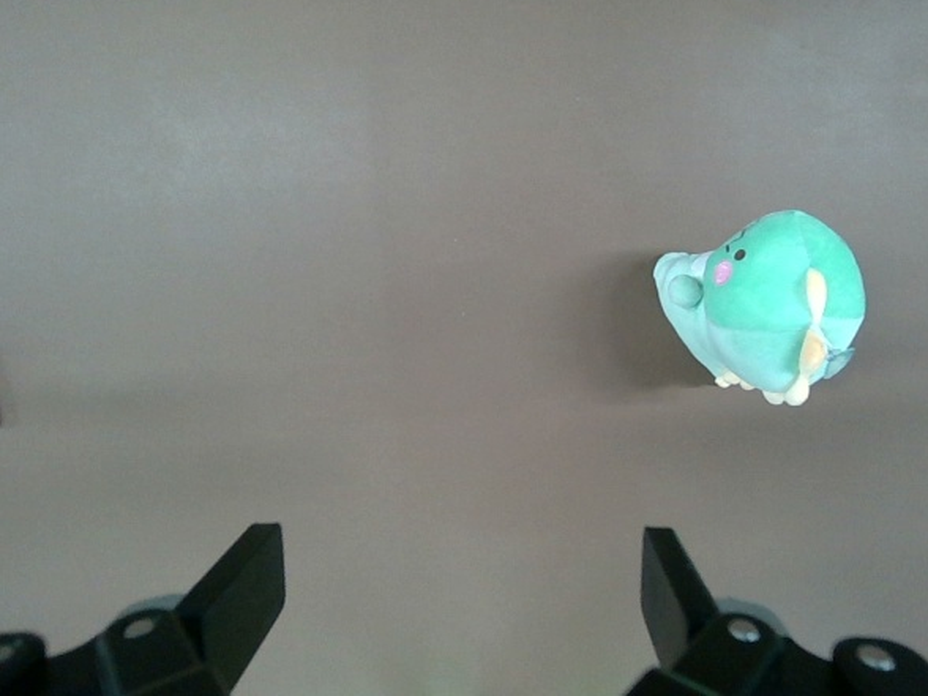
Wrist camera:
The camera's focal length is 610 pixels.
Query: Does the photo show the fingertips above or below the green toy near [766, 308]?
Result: Below
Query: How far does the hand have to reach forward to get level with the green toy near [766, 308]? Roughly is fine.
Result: 9 inches
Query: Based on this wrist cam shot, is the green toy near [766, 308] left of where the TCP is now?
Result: Nope
